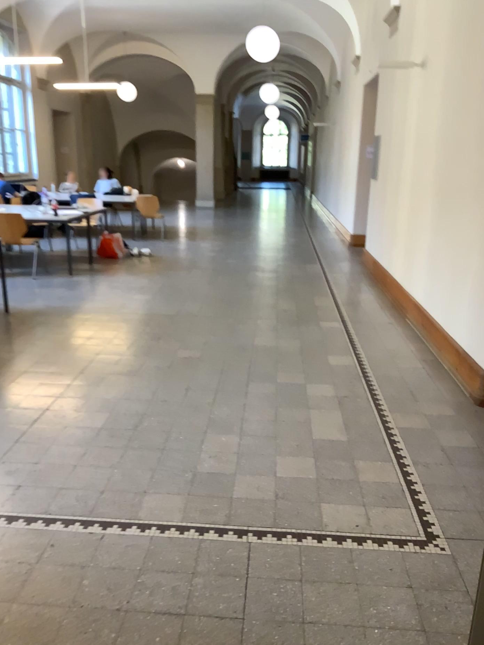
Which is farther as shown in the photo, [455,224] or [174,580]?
[455,224]

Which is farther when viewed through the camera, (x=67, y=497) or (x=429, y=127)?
(x=429, y=127)

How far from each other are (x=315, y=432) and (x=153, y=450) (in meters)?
0.92

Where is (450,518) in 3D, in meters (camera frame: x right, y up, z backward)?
(0.91, -0.85, -2.44)

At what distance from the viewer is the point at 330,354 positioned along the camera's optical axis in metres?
4.42

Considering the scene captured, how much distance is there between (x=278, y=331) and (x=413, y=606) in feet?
10.3

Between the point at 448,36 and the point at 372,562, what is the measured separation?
4.01 meters

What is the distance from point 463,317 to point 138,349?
2.48 meters

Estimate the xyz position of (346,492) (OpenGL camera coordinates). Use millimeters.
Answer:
(489, -798, -2628)

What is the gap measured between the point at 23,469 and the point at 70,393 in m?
0.91

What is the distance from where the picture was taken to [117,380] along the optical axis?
384 centimetres

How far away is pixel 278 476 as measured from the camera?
108 inches

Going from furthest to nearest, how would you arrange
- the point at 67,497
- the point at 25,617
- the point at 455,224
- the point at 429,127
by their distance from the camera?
1. the point at 429,127
2. the point at 455,224
3. the point at 67,497
4. the point at 25,617

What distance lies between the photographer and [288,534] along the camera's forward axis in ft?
7.61

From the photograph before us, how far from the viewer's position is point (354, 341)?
15.4ft

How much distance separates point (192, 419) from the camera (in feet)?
10.9

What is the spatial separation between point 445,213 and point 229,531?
323 cm

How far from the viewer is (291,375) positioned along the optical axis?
402cm

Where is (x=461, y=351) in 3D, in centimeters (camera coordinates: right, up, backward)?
(159, -21, -405)

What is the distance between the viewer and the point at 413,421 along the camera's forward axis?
10.9ft

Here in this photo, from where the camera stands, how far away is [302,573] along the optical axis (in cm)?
211

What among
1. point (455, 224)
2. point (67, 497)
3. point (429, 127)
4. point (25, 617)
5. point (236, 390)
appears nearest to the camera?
point (25, 617)
